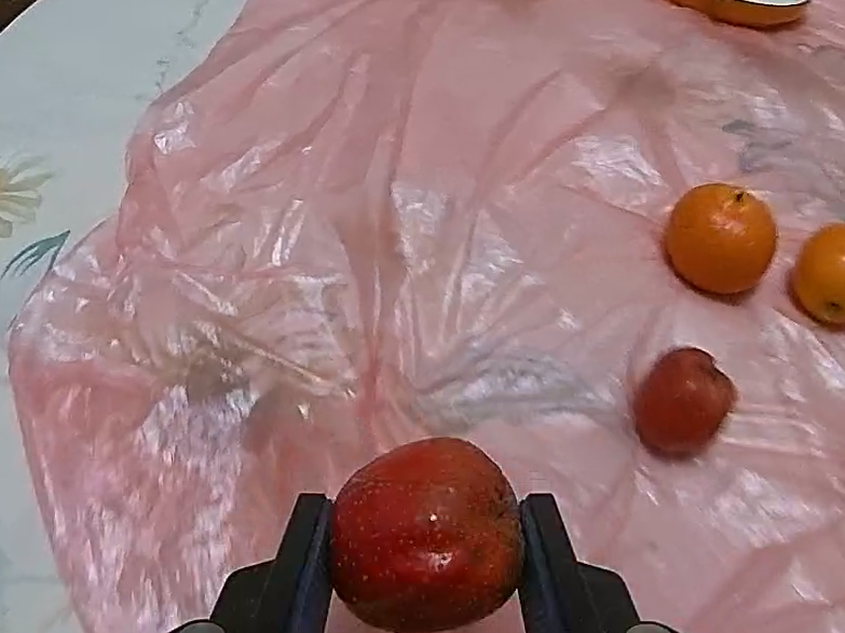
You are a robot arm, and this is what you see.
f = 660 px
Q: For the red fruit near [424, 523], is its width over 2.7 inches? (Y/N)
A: N.
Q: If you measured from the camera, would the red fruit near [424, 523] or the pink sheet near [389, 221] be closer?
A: The red fruit is nearer.
